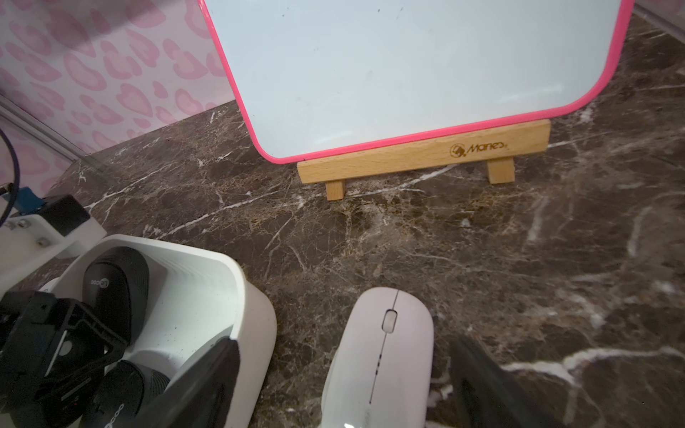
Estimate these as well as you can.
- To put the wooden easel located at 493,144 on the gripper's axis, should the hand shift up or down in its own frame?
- up
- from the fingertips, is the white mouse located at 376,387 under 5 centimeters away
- no
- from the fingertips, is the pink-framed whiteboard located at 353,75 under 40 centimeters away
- yes
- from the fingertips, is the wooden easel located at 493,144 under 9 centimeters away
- no
